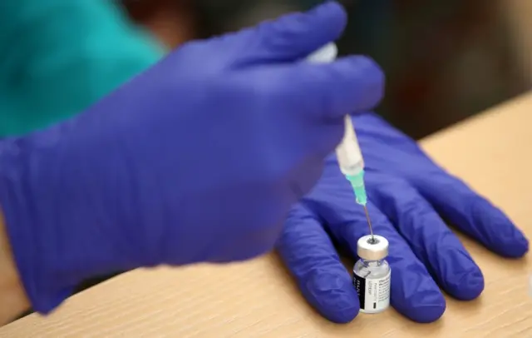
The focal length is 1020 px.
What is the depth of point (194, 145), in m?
0.38
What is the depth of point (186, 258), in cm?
39.9
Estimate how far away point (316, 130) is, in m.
0.39
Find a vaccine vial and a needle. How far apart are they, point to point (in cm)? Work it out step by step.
Vaccine vial: pixel (372, 274), depth ≈ 45.9 cm
Needle: pixel (369, 223), depth ≈ 48.2 cm
Difference across the image ≈ 2.2 cm
Depth difference = 48.2 − 45.9 = 2.3 cm
Total distance = √(difference across the image² + depth difference²) = √(2.2² + 2.3²) = 3.2 cm
